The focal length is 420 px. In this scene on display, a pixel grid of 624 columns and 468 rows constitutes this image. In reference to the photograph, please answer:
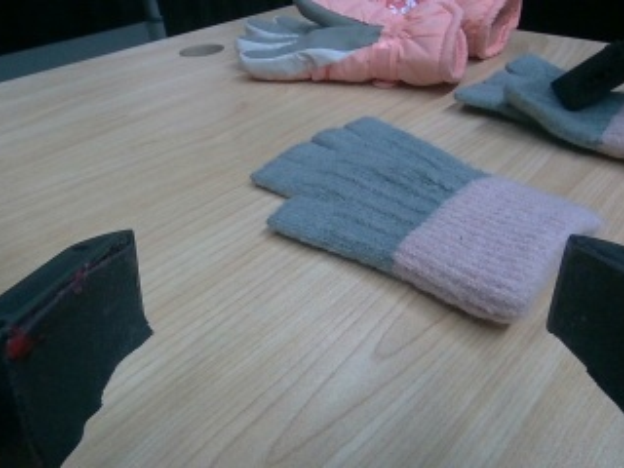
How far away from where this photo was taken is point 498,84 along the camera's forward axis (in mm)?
304

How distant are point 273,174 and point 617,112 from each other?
21.2 centimetres

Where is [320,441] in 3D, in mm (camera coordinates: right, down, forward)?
(3, 62, 126)

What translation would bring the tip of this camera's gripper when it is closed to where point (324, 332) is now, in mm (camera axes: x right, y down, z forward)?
(-4, 30, 45)

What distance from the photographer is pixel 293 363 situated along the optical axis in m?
0.148

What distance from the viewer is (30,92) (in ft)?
1.273

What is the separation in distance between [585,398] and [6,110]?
44.3 cm

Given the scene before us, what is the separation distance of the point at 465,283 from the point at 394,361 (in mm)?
38

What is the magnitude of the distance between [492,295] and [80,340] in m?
0.128

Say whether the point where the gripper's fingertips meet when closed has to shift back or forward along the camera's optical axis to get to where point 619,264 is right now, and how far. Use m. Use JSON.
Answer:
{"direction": "back", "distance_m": 0.040}

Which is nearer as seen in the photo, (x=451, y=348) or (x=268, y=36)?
(x=451, y=348)

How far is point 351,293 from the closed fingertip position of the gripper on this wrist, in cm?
6.3

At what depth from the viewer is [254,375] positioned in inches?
5.69

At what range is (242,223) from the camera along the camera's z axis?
21.2cm

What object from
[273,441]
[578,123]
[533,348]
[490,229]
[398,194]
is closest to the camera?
[273,441]

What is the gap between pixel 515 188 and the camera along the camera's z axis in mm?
192

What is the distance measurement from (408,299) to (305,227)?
0.188 ft

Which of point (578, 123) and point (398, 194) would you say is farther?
point (578, 123)

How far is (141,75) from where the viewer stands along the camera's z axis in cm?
40.7

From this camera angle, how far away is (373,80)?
34.8 centimetres

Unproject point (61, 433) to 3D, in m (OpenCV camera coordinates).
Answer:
(-0.040, 0.032, 0.066)

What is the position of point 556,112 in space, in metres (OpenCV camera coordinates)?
(0.151, -0.075, 0.262)

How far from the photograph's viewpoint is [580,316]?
0.080m

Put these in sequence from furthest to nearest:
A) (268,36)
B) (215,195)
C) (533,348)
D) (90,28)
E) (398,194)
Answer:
(90,28)
(268,36)
(215,195)
(398,194)
(533,348)

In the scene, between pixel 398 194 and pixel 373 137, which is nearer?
pixel 398 194

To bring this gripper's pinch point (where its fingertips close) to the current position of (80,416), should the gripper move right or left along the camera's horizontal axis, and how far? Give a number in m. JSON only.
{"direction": "left", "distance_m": 0.048}

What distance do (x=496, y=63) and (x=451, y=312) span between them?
0.995 ft
